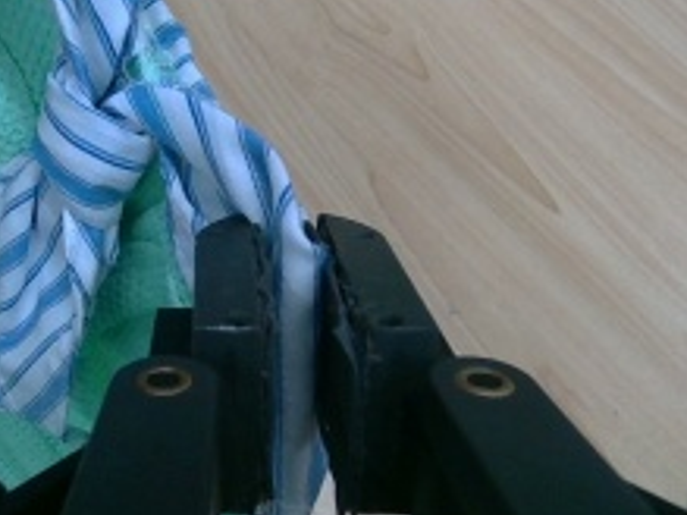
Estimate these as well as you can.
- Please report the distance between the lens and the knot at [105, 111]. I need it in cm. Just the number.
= 8.8
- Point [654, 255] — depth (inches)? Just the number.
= 11.1
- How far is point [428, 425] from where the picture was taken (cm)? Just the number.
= 7.2
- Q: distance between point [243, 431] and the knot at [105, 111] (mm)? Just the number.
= 46
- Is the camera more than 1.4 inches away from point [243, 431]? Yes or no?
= Yes
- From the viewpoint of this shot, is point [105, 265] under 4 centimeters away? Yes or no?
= No
